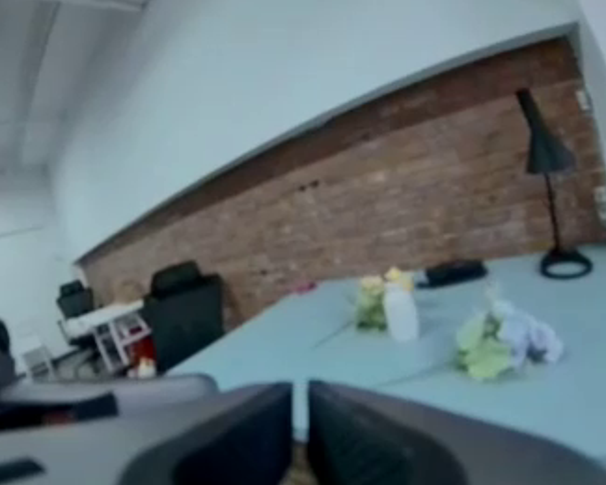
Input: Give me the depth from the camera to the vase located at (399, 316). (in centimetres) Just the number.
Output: 57
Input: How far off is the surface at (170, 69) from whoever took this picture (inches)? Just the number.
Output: 55
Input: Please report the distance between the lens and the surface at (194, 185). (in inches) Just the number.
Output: 61
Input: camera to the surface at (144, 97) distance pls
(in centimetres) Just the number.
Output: 161
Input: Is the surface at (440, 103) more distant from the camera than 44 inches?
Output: Nope
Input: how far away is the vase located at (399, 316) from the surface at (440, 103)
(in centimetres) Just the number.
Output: 76
